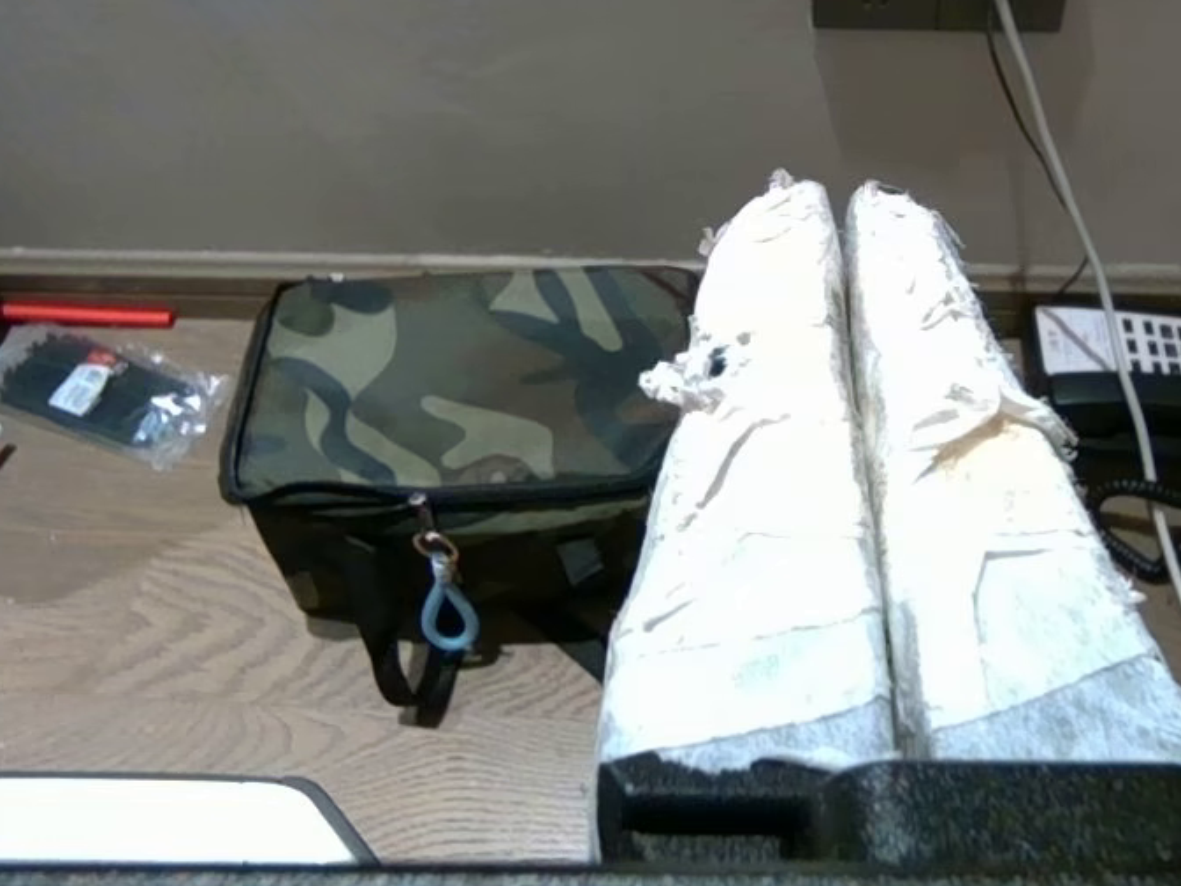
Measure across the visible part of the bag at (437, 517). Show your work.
True size ≈ 30.8 cm
Edge pixels: (410, 705), (472, 275)
Apparent size = √((472 − 410)² + (705 − 275)²) = 434 px
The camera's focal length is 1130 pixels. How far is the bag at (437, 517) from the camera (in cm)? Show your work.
Distance = focal length × true size ÷ apparent size = 1130 × 30.8 ÷ 434 = 80.2 cm
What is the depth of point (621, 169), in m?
0.934
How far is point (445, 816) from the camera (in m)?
0.760
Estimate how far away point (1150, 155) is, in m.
0.903
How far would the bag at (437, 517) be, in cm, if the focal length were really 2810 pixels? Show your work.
Distance = focal length × true size ÷ apparent size = 2810 × 30.8 ÷ 434 = 199.4 cm
